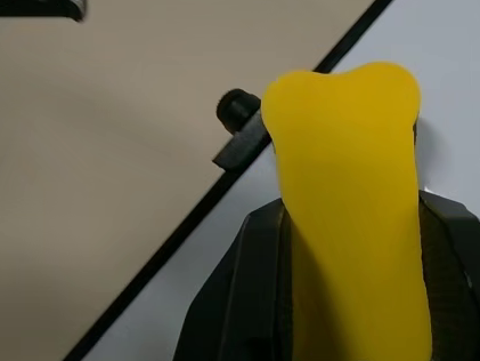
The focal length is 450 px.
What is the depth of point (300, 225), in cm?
9.4
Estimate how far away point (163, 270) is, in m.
0.115
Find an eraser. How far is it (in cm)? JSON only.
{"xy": [350, 223], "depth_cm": 9.1}
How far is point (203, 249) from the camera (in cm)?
11.5
